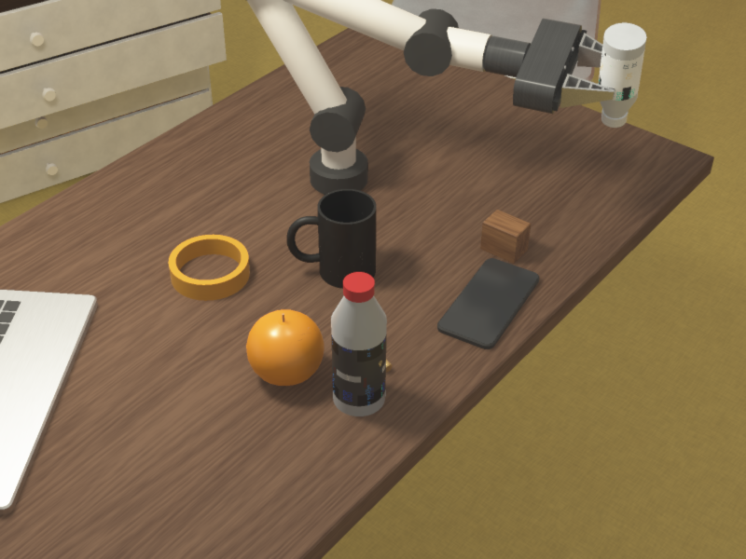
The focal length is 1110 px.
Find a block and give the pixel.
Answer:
(505, 236)

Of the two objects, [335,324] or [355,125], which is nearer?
[335,324]

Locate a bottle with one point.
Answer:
[621, 70]

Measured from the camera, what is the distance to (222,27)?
2527 mm

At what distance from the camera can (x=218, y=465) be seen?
1.091m

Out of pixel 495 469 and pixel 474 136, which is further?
pixel 495 469

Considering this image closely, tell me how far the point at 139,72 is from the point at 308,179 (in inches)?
45.07

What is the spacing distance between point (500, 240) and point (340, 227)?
0.677 ft

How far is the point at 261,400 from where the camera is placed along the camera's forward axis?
45.61 inches

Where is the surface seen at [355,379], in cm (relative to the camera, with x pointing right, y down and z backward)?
(-1.7, 10.0, -110.7)

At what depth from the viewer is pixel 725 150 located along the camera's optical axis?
2.781m

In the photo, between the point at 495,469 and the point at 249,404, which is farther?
the point at 495,469

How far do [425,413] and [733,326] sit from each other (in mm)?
1332

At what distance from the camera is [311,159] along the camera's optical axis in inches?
56.50

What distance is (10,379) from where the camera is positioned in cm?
116.2

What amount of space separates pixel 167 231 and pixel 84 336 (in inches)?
8.01

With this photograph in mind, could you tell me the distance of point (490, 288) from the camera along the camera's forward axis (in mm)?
1284

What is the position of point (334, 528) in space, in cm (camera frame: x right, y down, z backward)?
(-3.6, 23.3, -103.8)

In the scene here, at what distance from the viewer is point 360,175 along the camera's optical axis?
1420mm
